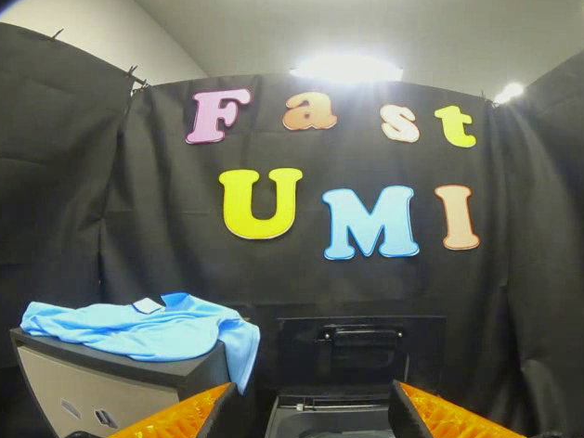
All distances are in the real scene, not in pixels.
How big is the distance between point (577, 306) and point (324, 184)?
104.1 centimetres

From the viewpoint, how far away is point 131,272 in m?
1.022

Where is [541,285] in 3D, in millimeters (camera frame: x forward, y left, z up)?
(761, -855, -219)

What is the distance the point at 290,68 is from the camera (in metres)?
2.823

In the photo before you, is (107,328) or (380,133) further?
(380,133)

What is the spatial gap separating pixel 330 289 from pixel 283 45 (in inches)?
103.97

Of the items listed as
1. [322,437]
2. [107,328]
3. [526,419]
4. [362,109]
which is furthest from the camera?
[362,109]

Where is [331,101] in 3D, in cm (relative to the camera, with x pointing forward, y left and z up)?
(126.3, -16.2, 61.1)

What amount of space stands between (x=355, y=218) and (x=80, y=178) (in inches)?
41.19

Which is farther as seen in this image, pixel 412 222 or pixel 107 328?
pixel 412 222

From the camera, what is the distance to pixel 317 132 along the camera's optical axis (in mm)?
1222

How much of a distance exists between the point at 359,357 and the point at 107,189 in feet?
3.670

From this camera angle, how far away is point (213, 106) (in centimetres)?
125.5

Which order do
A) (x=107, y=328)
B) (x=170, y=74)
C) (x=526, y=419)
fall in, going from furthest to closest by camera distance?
1. (x=170, y=74)
2. (x=526, y=419)
3. (x=107, y=328)

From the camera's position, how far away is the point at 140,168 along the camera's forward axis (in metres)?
1.115

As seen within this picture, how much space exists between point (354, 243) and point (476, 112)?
0.986 meters

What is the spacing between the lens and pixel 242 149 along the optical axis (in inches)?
47.85

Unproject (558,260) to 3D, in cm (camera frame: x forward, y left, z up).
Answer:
(72.0, -88.6, -11.0)

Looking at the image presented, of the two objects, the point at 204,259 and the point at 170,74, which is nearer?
the point at 204,259

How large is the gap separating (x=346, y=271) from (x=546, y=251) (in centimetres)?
74.7

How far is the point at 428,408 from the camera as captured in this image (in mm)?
94

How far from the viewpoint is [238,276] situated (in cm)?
109.0

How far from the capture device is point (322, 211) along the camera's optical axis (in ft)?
3.693
